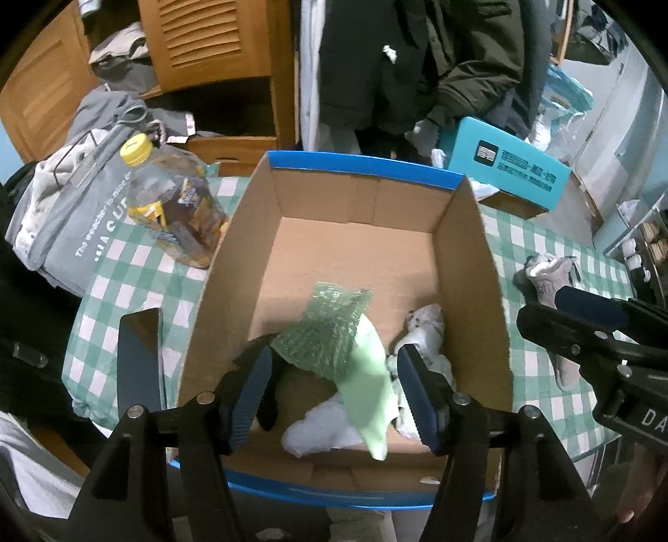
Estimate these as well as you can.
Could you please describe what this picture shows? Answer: A gripper reaches over an open cardboard box holding bubble wrap and crumpled cloth items, set on a green checked tablecloth in a cluttered room with clothes and a wooden cabinet.
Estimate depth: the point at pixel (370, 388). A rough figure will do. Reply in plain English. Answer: Looks like 21cm.
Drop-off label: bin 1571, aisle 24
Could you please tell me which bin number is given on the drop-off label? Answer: Bin 1571
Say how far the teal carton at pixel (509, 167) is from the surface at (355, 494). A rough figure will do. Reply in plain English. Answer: I'd say 63cm.
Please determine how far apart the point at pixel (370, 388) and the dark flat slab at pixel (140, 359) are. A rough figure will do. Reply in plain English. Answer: Best guess: 28cm.
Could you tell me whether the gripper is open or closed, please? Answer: The gripper is open.
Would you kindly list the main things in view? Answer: Cardboard box, bubble wrap, cloth items, bottle, phone-like slab, shoe, teal box, hanging clothes, cabinet
